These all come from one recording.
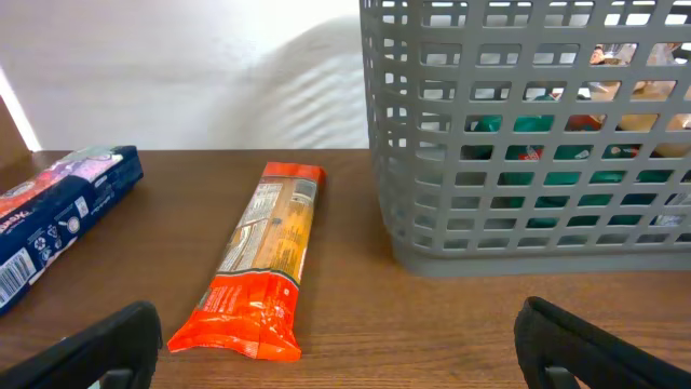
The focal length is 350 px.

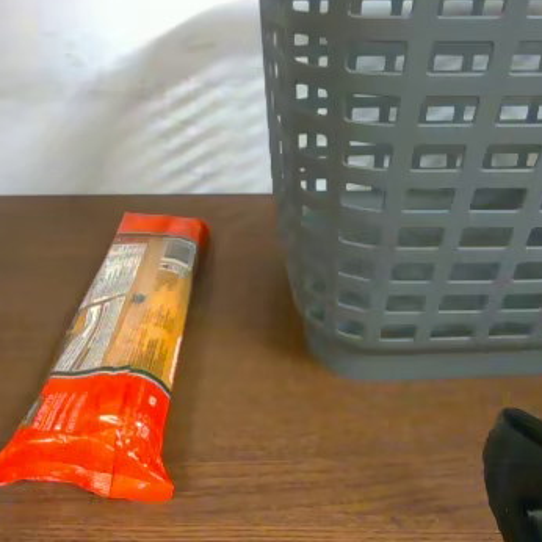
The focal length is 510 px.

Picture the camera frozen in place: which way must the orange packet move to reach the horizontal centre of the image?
right

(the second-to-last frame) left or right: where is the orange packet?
left

